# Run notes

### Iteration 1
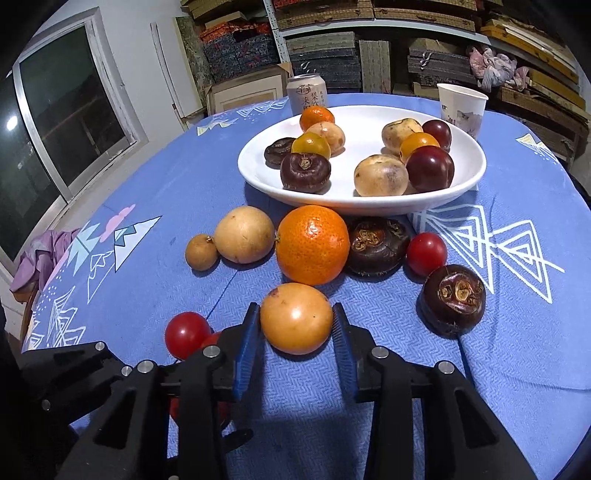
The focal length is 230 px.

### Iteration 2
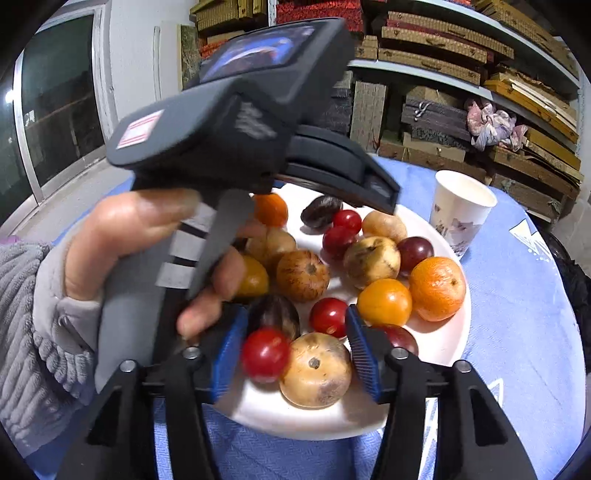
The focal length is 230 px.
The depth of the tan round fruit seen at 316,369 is 10.3 cm.
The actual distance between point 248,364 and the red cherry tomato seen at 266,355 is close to 1.2 cm.
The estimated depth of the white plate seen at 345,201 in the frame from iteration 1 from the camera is 12.7 cm.
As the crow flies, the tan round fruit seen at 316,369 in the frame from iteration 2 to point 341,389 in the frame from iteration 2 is 1.9 cm.
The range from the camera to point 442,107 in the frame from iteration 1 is 20.6 cm.
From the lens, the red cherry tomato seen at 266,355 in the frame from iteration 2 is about 10.1 cm away.
